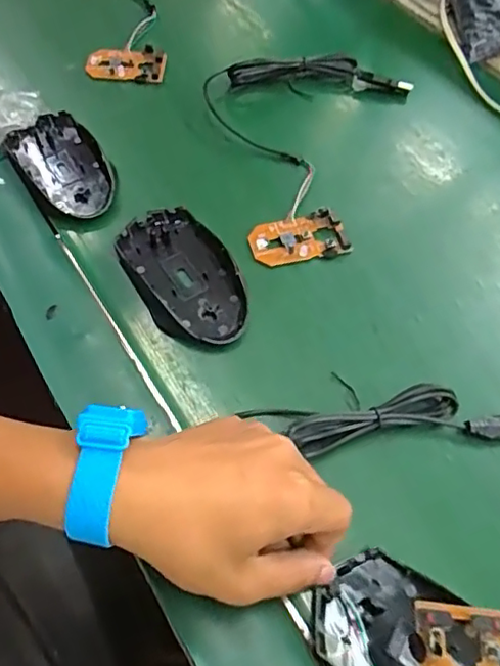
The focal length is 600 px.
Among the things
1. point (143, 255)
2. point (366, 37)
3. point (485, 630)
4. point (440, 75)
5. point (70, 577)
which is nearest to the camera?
point (485, 630)

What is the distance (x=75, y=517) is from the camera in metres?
0.268

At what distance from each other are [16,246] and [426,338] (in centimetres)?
29.3

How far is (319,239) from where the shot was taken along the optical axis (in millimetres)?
431

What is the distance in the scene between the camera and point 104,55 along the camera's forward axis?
1.679 feet

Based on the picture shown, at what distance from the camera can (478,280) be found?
0.430m

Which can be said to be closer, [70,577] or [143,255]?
[143,255]

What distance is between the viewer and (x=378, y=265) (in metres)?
0.431

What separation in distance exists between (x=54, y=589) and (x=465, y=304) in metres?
0.365

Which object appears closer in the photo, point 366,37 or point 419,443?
point 419,443

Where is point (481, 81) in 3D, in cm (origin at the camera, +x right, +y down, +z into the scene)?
(20.3, -22.4, 54.3)

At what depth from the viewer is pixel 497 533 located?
0.358 meters

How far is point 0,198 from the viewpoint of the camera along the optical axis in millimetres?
431

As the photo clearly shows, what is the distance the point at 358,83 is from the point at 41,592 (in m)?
0.489

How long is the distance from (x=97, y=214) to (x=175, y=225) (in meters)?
0.059

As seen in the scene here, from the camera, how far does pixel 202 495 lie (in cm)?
26.7

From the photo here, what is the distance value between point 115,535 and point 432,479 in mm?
193

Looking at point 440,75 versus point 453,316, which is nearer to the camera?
point 453,316

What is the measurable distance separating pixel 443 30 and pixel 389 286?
0.298 m

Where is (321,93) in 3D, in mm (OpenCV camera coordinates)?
(60, -205, 512)

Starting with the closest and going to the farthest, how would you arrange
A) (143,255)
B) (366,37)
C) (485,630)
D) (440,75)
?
(485,630), (143,255), (440,75), (366,37)

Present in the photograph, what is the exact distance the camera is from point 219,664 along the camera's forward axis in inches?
11.72

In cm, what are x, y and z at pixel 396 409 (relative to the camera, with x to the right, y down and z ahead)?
(8.5, 4.4, 37.2)
